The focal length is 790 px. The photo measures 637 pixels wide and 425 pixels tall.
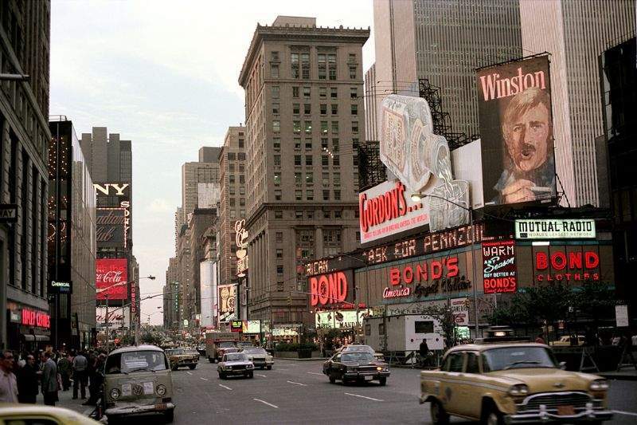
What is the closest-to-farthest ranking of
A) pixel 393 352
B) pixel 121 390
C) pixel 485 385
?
pixel 485 385
pixel 121 390
pixel 393 352

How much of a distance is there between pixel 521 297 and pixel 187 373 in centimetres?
2330

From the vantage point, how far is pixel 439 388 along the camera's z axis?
1681cm

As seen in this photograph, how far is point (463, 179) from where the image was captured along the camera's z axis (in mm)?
75812

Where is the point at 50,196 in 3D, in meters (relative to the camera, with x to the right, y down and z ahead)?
(-27.20, -1.62, 79.88)

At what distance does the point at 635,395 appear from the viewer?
22.2 m

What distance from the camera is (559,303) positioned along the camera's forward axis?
48.1 metres

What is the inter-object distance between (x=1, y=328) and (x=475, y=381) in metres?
32.5

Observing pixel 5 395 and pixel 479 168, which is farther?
pixel 479 168

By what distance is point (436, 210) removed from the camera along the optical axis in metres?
78.4

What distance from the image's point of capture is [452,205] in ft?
245

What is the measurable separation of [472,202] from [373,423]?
187 feet

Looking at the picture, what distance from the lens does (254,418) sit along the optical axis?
2100 centimetres

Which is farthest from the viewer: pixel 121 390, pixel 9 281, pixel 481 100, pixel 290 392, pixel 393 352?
pixel 481 100

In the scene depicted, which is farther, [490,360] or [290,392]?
[290,392]

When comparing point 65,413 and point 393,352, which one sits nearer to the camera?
point 65,413

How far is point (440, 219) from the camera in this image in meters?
77.9

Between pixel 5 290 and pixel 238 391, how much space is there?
1717 centimetres

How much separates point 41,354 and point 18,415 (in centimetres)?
3231

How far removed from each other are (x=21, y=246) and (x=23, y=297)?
322 centimetres

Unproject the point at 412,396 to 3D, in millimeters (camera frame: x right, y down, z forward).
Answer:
(3128, 6150, 26312)

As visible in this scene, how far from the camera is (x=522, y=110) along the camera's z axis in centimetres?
6662

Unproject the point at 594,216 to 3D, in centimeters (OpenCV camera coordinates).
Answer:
(2665, 38, 7600)
